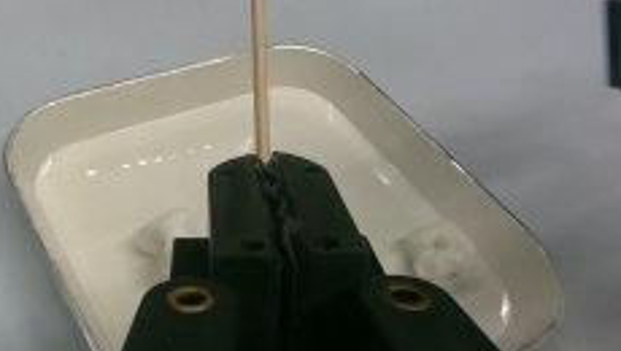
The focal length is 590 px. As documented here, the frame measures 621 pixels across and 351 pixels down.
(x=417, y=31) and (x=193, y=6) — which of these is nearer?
(x=193, y=6)

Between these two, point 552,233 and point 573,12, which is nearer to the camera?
point 552,233

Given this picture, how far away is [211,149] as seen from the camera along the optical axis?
0.228m

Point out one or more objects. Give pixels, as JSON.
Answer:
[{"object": "thin wooden skewer", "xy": [257, 12]}]

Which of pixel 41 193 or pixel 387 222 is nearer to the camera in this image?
pixel 41 193

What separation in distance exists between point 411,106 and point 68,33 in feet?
0.528

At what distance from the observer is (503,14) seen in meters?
0.363

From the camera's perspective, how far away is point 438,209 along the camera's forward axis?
23.5cm

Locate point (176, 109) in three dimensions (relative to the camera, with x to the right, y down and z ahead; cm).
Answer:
(-5.4, -2.7, 23.3)

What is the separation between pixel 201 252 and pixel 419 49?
0.251 meters

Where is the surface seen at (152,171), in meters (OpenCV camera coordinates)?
(-0.059, -0.002, 0.211)

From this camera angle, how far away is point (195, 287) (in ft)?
0.240

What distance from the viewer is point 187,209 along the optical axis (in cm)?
20.1

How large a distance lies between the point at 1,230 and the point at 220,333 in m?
0.146

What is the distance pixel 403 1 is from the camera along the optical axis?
0.346 metres

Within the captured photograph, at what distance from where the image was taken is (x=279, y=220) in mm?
86

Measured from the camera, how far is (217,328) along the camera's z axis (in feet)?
0.217
